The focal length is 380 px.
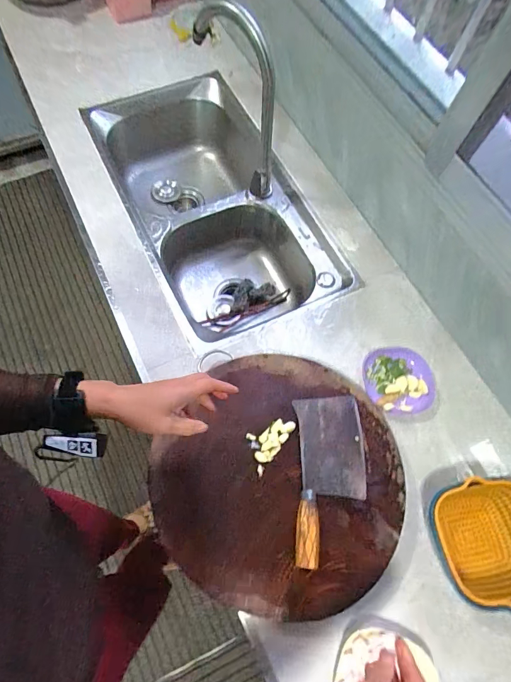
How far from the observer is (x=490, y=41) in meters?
0.568

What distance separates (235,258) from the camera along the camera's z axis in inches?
41.99

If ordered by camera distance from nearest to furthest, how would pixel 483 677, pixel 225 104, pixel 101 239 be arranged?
pixel 483 677
pixel 101 239
pixel 225 104

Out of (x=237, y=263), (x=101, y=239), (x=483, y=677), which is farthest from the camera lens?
(x=237, y=263)

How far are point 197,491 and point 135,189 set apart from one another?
38.60 inches

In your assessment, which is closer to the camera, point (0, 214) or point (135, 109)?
point (135, 109)

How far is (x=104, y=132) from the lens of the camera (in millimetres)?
1086

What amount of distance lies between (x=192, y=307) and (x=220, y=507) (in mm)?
567

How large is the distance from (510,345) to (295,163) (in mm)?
697

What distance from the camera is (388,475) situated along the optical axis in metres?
0.628

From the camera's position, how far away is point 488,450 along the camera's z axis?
72.4 centimetres

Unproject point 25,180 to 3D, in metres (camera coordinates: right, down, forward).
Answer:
(-1.259, -0.857, 2.004)

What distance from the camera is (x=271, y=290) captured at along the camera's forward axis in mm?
1007

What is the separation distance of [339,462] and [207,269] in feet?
2.157

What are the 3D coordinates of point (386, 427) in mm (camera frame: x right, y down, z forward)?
(225, 157, 675)

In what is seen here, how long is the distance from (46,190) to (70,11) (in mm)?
986

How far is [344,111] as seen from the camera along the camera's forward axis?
3.940 ft

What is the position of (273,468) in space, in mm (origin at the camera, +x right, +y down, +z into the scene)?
(26, 213, 605)

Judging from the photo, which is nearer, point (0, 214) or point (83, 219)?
point (83, 219)

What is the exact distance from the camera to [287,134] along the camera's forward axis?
1.107 m

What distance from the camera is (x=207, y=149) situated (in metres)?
1.239

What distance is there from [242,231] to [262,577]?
81.2 cm

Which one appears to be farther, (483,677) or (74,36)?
(74,36)
